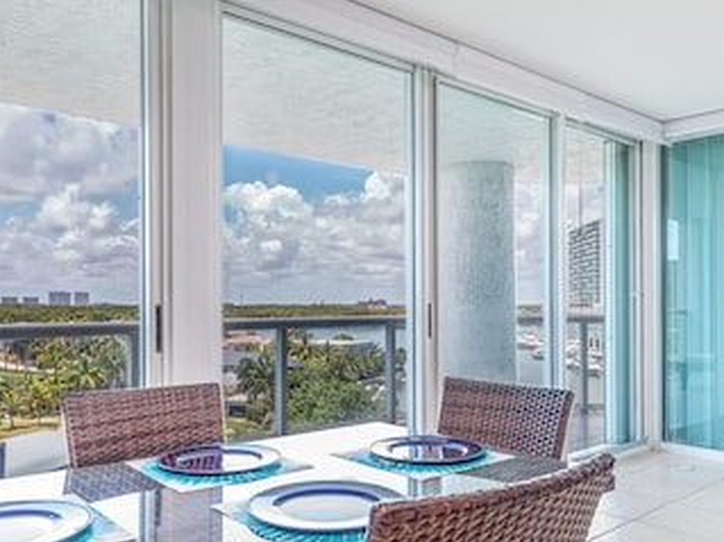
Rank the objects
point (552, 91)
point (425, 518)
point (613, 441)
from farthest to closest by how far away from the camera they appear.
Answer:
point (613, 441)
point (552, 91)
point (425, 518)

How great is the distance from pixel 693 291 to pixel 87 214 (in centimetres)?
420

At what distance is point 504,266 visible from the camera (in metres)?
3.95

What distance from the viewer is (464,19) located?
3191 mm

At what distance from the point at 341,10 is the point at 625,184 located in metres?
3.02

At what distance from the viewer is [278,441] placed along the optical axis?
78.2 inches

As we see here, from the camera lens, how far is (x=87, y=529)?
1.19 meters

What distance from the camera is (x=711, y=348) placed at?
481 cm

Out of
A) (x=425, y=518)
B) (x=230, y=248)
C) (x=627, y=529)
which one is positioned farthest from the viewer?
(x=627, y=529)

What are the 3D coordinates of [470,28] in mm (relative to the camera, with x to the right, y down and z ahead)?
(516, -1155, 3302)

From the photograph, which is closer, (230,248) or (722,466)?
(230,248)

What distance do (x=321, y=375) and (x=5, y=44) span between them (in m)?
2.05

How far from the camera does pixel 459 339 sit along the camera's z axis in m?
3.62

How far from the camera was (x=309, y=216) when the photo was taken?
3167 mm

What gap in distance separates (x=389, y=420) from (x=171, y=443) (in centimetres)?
182

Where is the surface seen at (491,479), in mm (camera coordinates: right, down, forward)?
(304, 497, 1585)

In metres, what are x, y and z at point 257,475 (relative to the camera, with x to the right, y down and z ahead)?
(-0.25, 0.49, 1.59)

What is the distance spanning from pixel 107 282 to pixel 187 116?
683mm

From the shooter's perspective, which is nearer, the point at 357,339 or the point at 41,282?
the point at 41,282

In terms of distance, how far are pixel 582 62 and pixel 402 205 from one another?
134 cm

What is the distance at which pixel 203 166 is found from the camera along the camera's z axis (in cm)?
257

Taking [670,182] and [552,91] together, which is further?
[670,182]

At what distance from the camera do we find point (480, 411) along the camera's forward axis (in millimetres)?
2174
